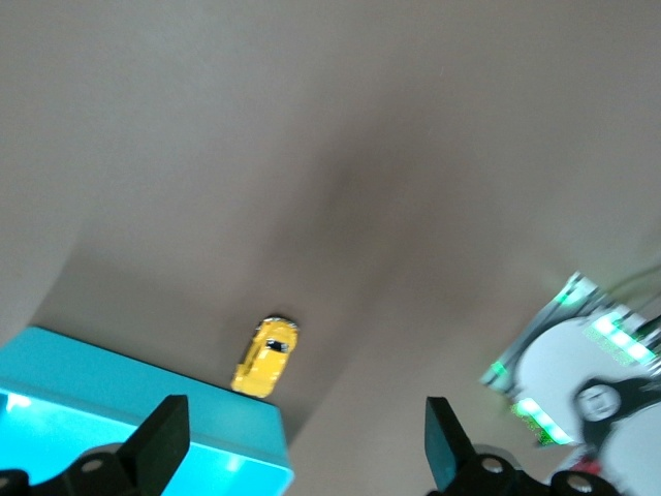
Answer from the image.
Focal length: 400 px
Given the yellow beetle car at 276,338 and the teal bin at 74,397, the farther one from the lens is the yellow beetle car.
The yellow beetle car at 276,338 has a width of 46 millimeters.
